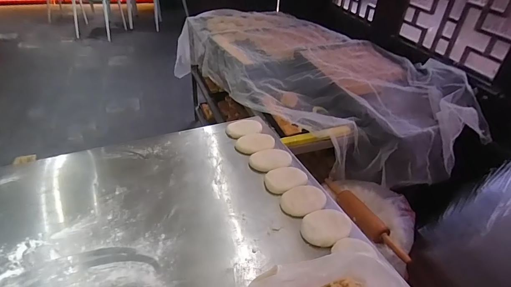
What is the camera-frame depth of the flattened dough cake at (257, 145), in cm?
84.5
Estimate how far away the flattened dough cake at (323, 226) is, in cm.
64.6
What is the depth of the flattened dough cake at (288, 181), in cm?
74.7
